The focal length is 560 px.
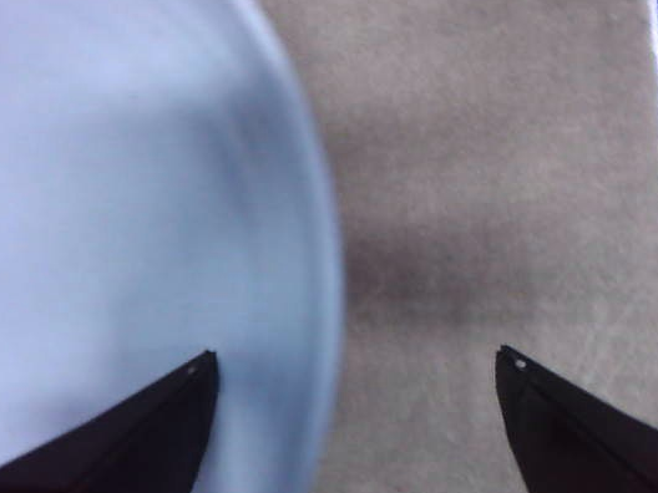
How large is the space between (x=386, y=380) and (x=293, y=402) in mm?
164

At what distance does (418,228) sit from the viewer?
12.10 inches

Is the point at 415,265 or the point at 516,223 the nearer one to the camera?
the point at 516,223

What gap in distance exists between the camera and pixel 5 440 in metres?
0.152

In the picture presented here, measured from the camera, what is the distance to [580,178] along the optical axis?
267 millimetres

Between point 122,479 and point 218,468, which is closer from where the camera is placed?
point 122,479

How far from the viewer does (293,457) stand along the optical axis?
161 millimetres

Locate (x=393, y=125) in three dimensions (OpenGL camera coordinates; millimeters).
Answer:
(36, 67, -313)

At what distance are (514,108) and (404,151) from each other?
2.41 inches

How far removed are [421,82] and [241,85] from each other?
155 mm

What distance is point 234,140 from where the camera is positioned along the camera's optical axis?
17.0 centimetres

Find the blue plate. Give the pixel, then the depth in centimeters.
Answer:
(100, 229), 16.8 centimeters

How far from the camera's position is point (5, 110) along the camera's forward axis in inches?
6.63

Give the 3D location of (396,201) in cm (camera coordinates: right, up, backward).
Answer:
(3.8, 2.5, -31.3)

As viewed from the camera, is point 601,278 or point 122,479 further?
point 601,278

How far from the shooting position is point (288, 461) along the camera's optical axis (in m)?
0.158

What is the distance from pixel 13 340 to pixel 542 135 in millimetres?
238

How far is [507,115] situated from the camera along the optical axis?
0.283 metres
